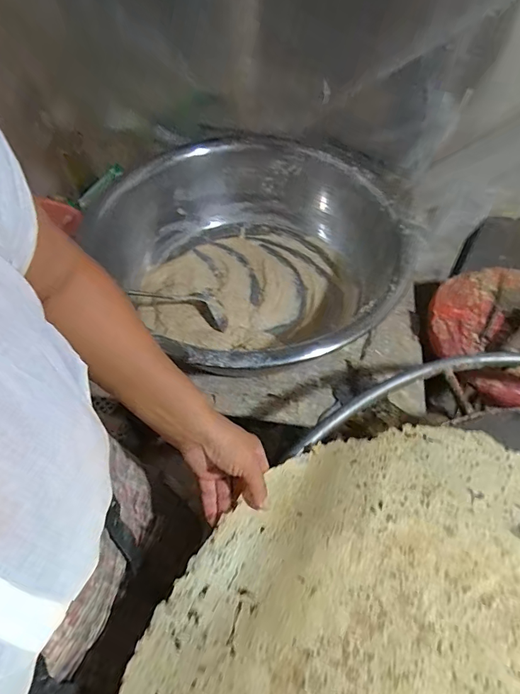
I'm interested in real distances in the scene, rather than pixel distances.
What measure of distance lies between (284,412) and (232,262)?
397 millimetres

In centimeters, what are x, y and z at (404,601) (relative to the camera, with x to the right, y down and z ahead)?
(14.1, 24.7, 42.0)

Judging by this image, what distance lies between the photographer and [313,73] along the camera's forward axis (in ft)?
2.695

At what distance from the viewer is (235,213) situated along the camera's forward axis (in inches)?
40.84

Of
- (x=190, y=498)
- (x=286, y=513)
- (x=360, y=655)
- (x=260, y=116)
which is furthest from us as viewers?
(x=260, y=116)

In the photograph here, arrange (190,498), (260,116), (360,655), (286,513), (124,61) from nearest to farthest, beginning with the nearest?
(360,655) < (286,513) < (190,498) < (124,61) < (260,116)

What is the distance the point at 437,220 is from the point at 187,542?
0.749 meters

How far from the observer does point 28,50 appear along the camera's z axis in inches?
33.45

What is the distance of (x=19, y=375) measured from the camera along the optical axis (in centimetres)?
23.2

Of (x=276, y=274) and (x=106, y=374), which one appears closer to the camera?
(x=106, y=374)

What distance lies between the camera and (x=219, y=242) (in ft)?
3.382

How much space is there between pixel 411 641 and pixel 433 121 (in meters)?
1.072

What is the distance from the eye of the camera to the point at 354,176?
0.902 metres

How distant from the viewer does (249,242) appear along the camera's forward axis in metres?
1.033

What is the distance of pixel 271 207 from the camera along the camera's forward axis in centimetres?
104.9

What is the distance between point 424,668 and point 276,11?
101.3cm

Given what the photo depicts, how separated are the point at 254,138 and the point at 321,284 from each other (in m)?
0.381

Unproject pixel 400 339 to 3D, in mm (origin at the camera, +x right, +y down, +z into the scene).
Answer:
(279, -16, 857)

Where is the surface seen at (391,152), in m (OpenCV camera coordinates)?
(0.282, -0.418, 0.927)

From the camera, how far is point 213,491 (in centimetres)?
48.0

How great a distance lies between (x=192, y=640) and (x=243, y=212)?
34.03 inches

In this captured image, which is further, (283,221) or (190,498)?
(283,221)
